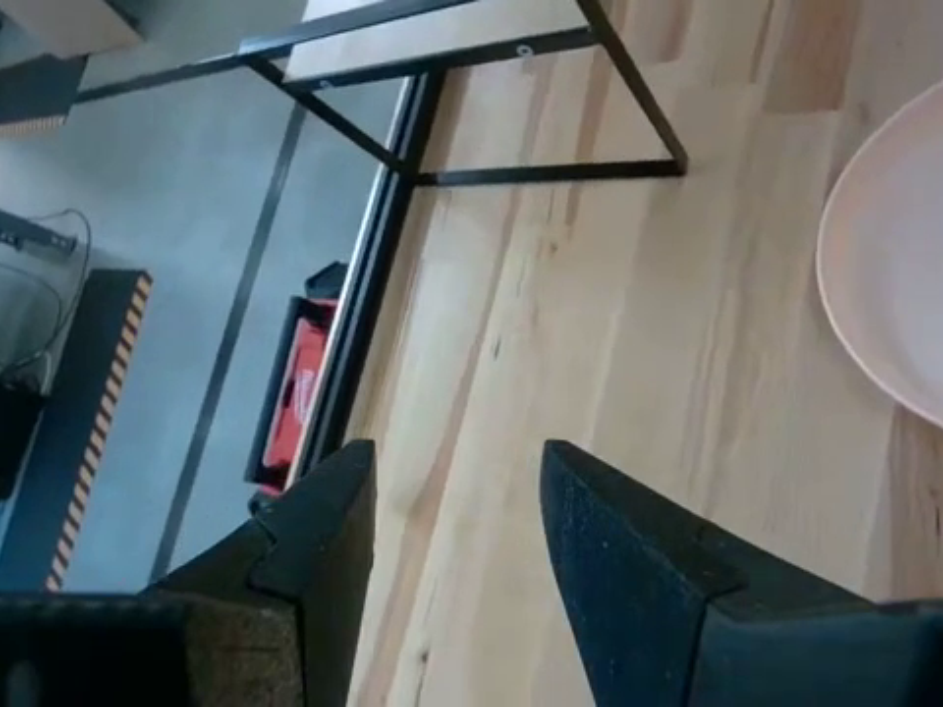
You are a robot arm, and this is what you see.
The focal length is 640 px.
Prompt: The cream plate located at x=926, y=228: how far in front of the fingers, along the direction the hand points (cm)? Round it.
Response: 20 centimeters.

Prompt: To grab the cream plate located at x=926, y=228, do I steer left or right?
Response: Right.

